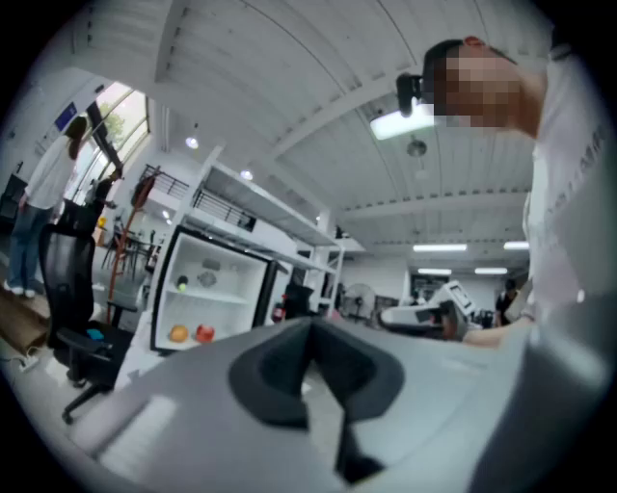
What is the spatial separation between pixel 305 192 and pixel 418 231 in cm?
271.9

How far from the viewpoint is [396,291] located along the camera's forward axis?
425.0 centimetres

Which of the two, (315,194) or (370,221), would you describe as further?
(370,221)

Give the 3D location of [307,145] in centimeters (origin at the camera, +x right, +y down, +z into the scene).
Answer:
(-3.6, -129.6, 165.8)

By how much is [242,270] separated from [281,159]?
69.11 inches

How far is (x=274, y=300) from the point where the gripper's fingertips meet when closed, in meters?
0.730

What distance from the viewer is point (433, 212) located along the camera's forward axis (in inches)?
84.38

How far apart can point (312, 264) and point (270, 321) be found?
1.139 m

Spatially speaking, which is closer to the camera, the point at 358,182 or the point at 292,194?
the point at 358,182

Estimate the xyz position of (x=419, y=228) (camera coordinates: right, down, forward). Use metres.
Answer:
(2.450, -0.389, 2.784)

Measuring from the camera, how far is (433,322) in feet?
0.514

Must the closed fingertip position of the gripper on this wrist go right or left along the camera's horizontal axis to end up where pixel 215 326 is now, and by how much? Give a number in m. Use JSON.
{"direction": "left", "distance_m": 0.484}

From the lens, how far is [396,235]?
339.6 centimetres

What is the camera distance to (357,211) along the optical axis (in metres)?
2.739

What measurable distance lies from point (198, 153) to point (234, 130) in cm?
286.1

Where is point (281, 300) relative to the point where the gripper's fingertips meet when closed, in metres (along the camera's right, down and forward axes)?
(-0.171, 0.258, 0.674)

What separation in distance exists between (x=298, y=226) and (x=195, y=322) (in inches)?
55.56

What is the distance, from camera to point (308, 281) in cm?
233.8

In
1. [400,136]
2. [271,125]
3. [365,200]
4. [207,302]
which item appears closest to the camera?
[207,302]

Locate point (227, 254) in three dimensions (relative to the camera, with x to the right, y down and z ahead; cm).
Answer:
(-34.6, 3.6, 56.0)

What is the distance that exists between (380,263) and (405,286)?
117.6 cm

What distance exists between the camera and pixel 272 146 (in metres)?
1.725

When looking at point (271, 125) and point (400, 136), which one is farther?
point (271, 125)

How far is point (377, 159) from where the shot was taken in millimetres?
1585

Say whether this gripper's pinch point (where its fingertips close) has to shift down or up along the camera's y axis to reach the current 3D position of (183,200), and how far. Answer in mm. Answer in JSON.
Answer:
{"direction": "up", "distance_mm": 340}

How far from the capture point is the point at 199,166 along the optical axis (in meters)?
3.483

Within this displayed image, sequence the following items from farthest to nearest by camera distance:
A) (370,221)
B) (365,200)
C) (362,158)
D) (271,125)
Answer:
(370,221), (365,200), (362,158), (271,125)
